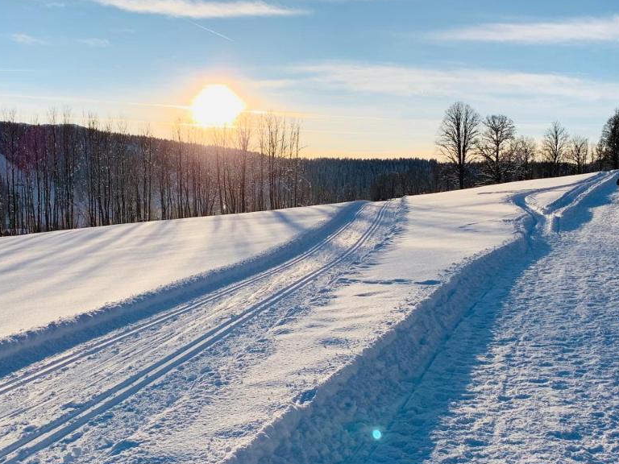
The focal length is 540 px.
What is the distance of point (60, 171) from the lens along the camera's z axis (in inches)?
2571

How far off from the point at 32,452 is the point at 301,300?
19.0ft

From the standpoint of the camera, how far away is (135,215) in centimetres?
6461

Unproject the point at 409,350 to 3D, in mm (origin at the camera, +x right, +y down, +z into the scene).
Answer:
(1301, 1547, 7047)

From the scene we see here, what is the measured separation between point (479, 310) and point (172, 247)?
1050 cm

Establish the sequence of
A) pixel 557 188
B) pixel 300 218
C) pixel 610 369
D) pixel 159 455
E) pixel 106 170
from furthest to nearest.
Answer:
1. pixel 106 170
2. pixel 557 188
3. pixel 300 218
4. pixel 610 369
5. pixel 159 455

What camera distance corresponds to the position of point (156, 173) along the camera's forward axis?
7886 cm

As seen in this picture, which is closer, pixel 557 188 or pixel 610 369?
pixel 610 369

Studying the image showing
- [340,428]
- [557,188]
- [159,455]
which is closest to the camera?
[159,455]

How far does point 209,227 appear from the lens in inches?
883

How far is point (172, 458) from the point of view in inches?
165

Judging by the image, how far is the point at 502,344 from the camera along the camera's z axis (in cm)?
727

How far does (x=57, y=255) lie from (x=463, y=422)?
46.5 feet

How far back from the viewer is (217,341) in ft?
24.2

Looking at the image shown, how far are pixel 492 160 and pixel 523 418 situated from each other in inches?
2559

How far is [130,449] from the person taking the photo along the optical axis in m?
4.41

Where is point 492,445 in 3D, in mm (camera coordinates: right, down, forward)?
(1576, 1847, 4619)

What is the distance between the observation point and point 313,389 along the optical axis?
17.9 feet

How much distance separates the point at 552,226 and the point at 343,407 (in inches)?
626

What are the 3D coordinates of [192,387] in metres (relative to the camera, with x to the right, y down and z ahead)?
(-1.28, 1.70, 5.78)

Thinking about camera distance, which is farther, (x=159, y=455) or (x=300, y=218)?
(x=300, y=218)

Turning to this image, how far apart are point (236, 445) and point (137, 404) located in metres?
1.53

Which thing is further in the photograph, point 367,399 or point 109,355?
point 109,355
